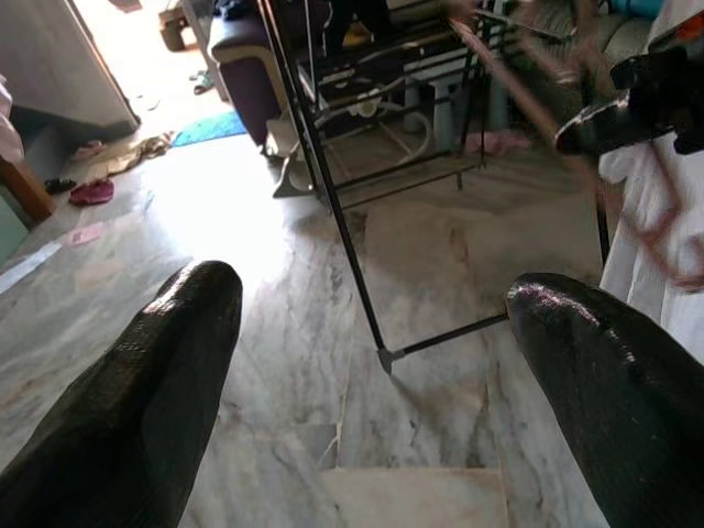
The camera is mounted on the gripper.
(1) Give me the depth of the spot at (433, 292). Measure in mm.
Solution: The spot at (433, 292) sits about 1144 millimetres away.
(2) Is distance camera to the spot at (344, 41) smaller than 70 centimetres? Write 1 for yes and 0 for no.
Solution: 0
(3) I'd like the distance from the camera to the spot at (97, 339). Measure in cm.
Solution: Maybe 126 centimetres.
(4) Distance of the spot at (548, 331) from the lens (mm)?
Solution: I'd estimate 86 millimetres.
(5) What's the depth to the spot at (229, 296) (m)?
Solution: It's about 0.09 metres away.
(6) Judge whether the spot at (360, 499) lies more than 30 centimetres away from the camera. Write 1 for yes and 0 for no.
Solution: 1
